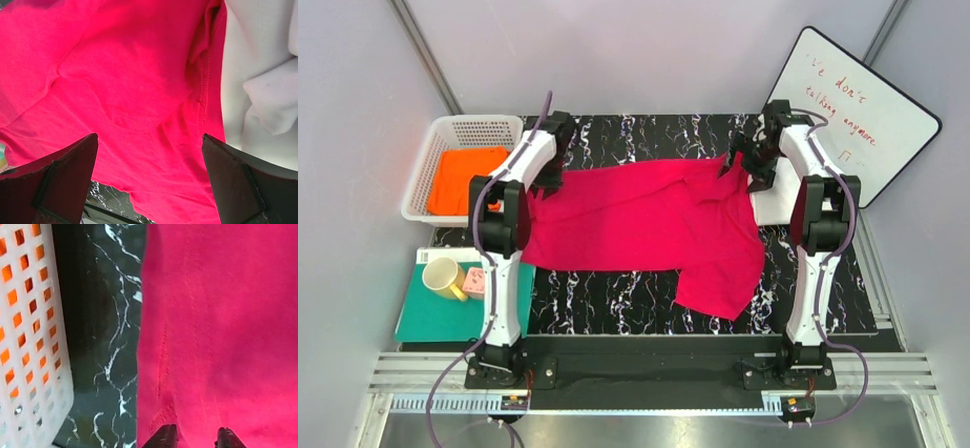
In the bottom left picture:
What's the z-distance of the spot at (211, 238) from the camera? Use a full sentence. The z-distance from the camera to the spot at (211, 238) is 15.6 cm.
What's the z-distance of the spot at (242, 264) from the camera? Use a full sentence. The z-distance from the camera to the spot at (242, 264) is 15.5 cm.
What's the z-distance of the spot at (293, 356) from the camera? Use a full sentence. The z-distance from the camera to the spot at (293, 356) is 15.8 cm.
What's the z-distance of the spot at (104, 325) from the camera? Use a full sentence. The z-distance from the camera to the spot at (104, 325) is 21.7 cm.
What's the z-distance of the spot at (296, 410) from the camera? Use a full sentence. The z-distance from the camera to the spot at (296, 410) is 16.7 cm.
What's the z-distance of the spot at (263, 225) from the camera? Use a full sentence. The z-distance from the camera to the spot at (263, 225) is 14.5 cm.
